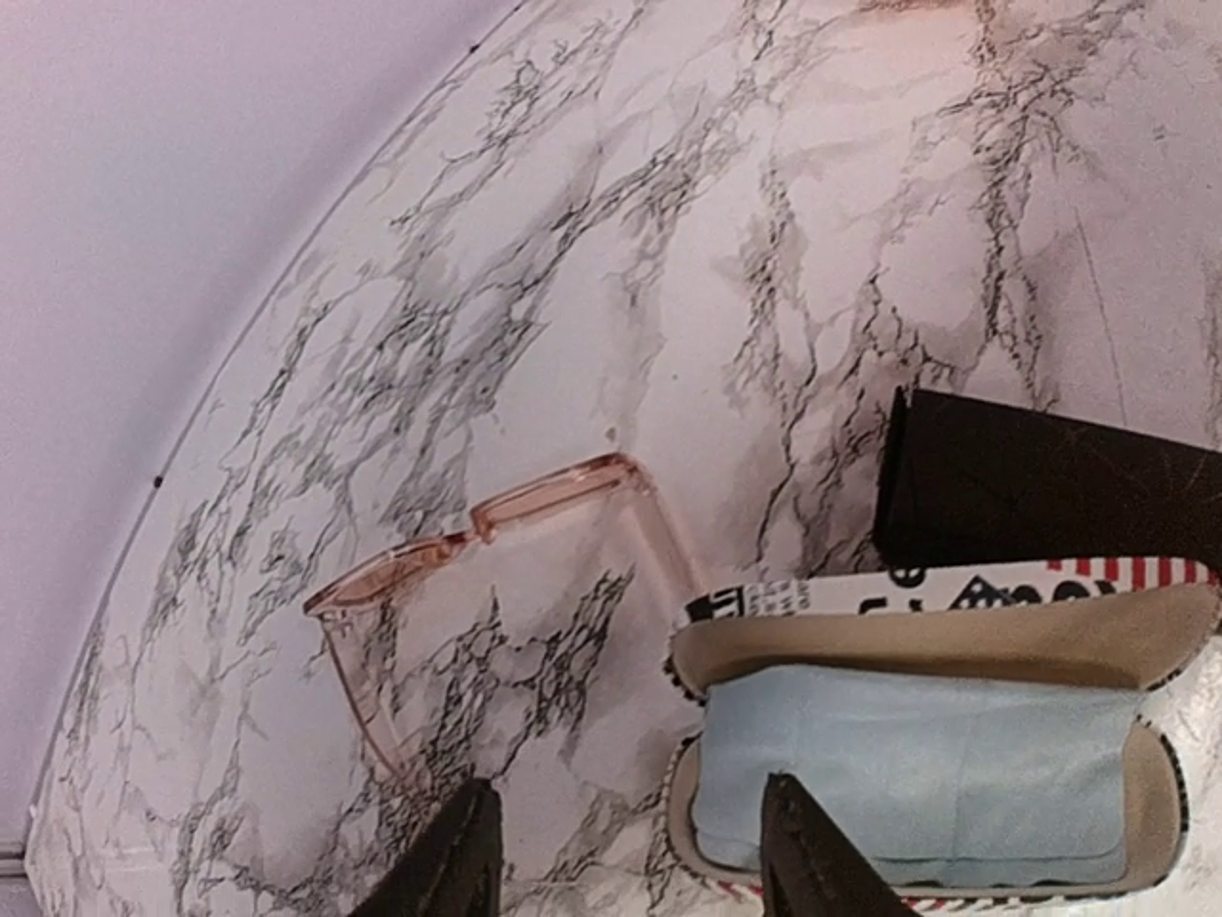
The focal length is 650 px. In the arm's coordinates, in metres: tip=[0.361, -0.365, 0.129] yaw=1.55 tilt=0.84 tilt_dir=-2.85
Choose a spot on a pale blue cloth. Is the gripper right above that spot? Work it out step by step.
Pale blue cloth: pixel (969, 784)
Where the gripper would land: (734, 757)
Error right in the picture: about 0.071 m
Error up in the picture: about -0.016 m
Picture right, in the arm's axes = (cos(yaw), sin(yaw)) = (cos(1.55), sin(1.55)) = (0.021, 1.000)
Picture up, in the arm's axes = (-sin(yaw), cos(yaw)) = (-1.000, 0.021)
Move = error right * picture right + error up * picture up = 0.071 * (0.021, 1.000) + (-0.016) * (-1.000, 0.021) = (0.017, 0.071) m
Target = tip + move = (0.361, -0.365) + (0.017, 0.071) = (0.378, -0.294) m
Distance to move = sqrt(0.017^2 + 0.071^2) = 0.073 m
Lined up (within 0.02 m)? 0.073 >= 0.02, so no
